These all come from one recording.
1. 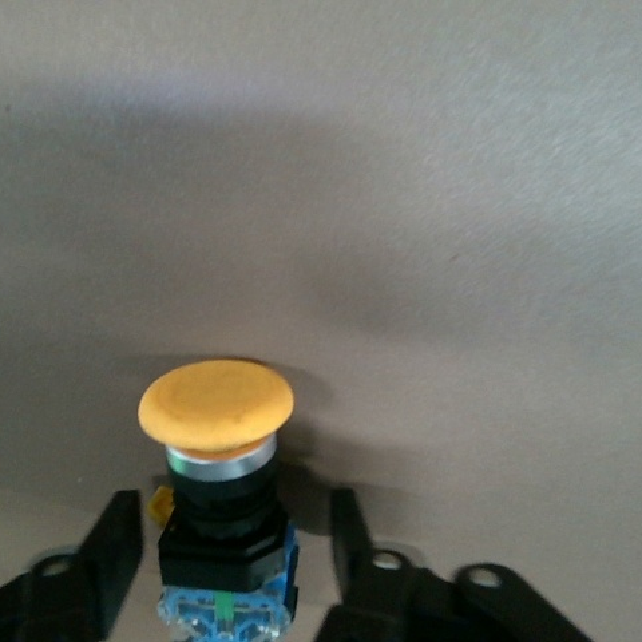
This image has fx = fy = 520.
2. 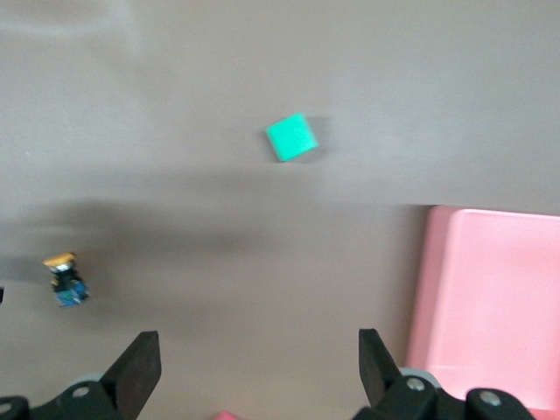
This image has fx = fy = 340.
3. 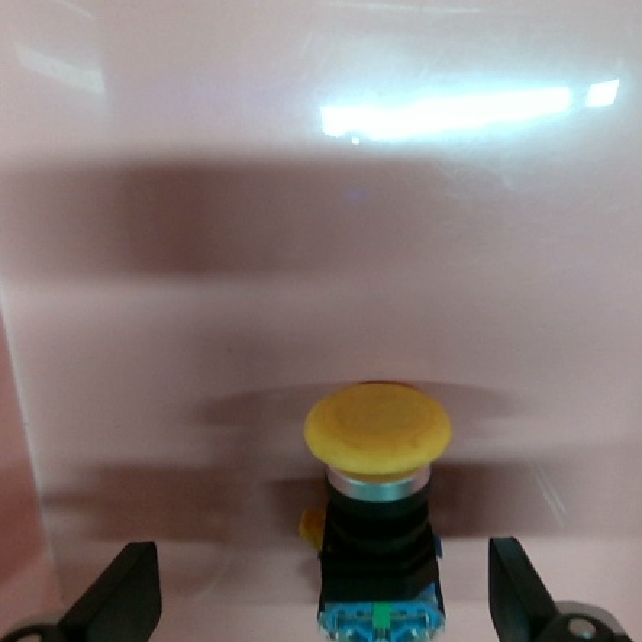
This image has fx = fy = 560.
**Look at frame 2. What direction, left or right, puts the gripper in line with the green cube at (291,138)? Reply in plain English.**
For the green cube at (291,138), it's right.

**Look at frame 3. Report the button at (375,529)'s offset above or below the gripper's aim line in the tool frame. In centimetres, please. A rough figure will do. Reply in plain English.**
I'd say 1 cm up.

